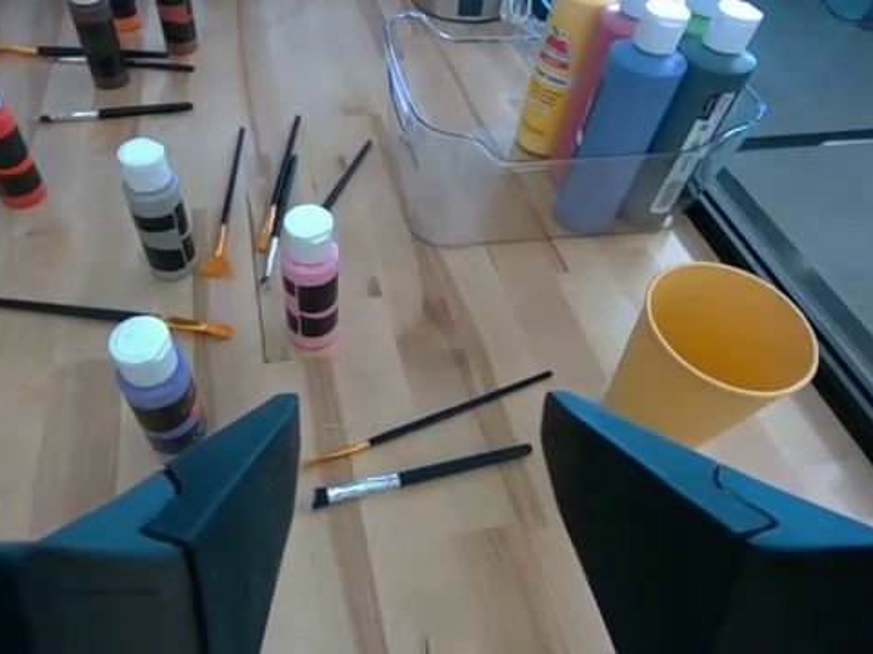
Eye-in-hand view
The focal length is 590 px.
[request] Which direction, left or right as seen in the image, should the pink bottle at (311, 264) be nudged to get it farther from the cup?
[reply] left
[request] If I crop a thin strip at a time from the left side, which of the blue bottle at (646, 62) or the pink bottle at (311, 264) stays in the picture longer?
[reply] the blue bottle
[request] After turning the image a quarter turn clockwise, would the blue bottle at (646, 62) sit below or above the purple bottle at (153, 375)?
[reply] below
[request] If y coordinates were measured upward from the bottom edge of the photo, which of the purple bottle at (153, 375) or the pink bottle at (311, 264) would have the smaller y?
[reply] the purple bottle
[request] Turning the image 90 degrees counterclockwise, in which half would the cup land, bottom or top?
[reply] top
[request] Counting pixel rows from the top of the image, which of the blue bottle at (646, 62) or the pink bottle at (311, 264) has the lower row index?
[reply] the blue bottle
